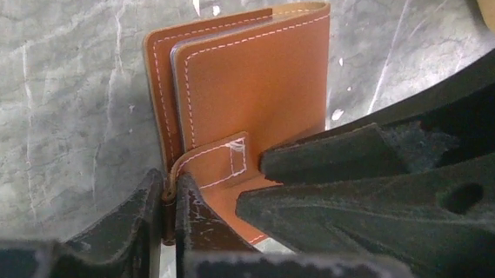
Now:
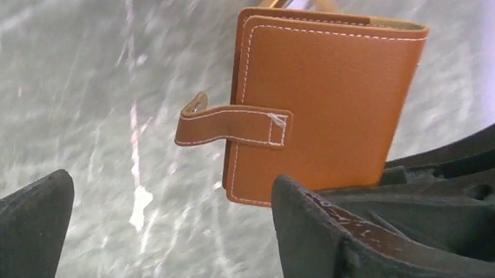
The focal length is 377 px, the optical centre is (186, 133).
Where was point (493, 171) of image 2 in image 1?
moved
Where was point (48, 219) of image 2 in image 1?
on the gripper
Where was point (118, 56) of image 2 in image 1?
out of view
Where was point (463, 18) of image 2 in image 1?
out of view
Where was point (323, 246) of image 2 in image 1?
on the gripper
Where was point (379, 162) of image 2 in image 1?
moved
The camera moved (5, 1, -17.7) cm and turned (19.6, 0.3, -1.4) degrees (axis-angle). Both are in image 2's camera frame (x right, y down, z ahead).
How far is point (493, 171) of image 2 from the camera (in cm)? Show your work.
In image 1: it moved, so can't triangulate
Estimated depth ≈ 15.9 cm
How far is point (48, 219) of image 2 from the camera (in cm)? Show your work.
In image 1: it moves with the camera, so can't triangulate
Estimated depth ≈ 12.1 cm
